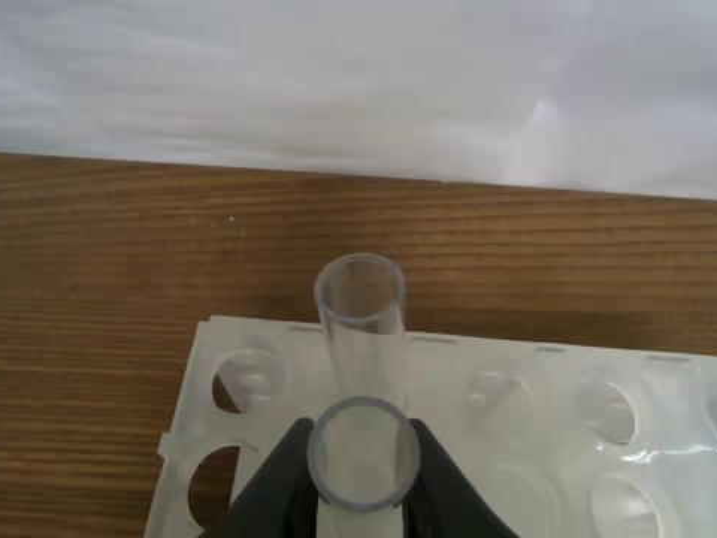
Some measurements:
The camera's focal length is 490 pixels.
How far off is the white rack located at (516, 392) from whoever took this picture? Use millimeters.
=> ~119 millimeters
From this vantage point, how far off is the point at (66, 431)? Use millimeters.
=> ~199 millimeters
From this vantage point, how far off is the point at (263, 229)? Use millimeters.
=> ~260 millimeters
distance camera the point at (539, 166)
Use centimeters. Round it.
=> ~27 centimeters
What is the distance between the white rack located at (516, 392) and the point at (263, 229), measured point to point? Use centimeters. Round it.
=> ~18 centimeters
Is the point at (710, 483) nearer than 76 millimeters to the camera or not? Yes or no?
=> no
